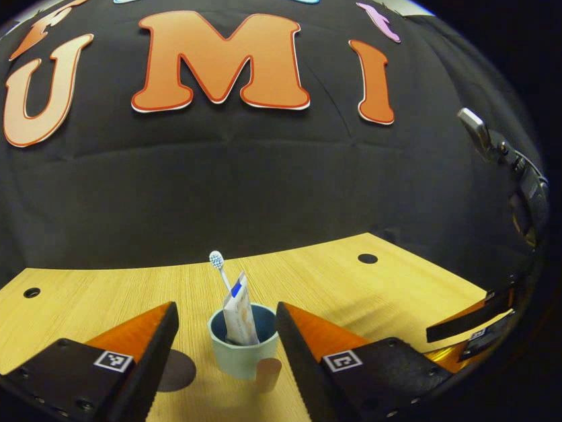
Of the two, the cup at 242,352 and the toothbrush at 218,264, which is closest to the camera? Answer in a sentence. The cup sits closer.
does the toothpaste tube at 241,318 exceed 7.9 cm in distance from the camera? Yes.
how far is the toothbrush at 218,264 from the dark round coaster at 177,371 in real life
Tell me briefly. Approximately 19.9 cm.
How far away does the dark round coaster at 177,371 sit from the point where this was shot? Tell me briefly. Approximately 19.3 cm.
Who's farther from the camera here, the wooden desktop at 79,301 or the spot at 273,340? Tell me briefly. The wooden desktop at 79,301.
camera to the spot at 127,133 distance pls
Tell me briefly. Estimated at 33.3 cm.
